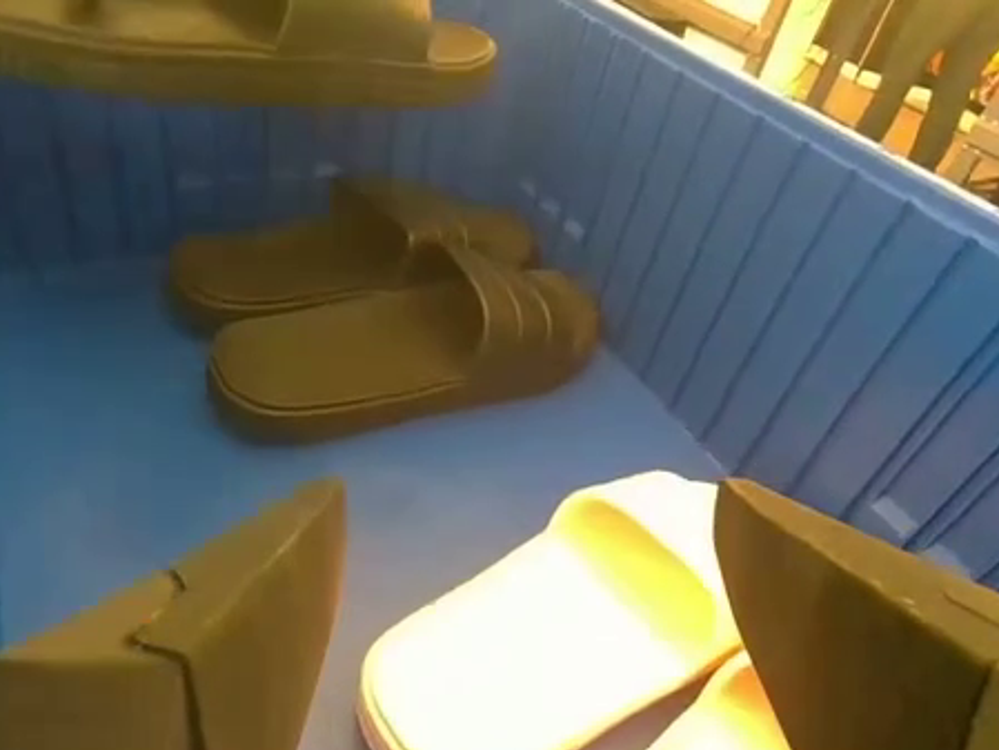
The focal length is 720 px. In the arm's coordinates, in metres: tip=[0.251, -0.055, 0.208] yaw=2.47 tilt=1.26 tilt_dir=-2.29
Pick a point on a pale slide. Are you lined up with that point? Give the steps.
Pale slide: pixel (588, 624)
Where the gripper would land, going straight down: below the image
Error right in the image ≈ 0.070 m
Error up in the image ≈ 0.112 m
Image right, in the arm's axes = (cos(yaw), sin(yaw)) = (cos(2.47), sin(2.47)) = (-0.783, 0.622)
Image up, in the arm's axes = (-sin(yaw), cos(yaw)) = (-0.622, -0.783)
Move = error right × image right + error up × image up = 0.070 × (-0.783, 0.622) + 0.112 × (-0.622, -0.783) = (-0.124, -0.044) m
Target = tip + move = (0.251, -0.055) + (-0.124, -0.044) = (0.127, -0.099) m
Length of the move = √((-0.124)² + (-0.044)²) = 0.132 m
Lined up (within 0.02 m)? 0.132 ≥ 0.02, so no
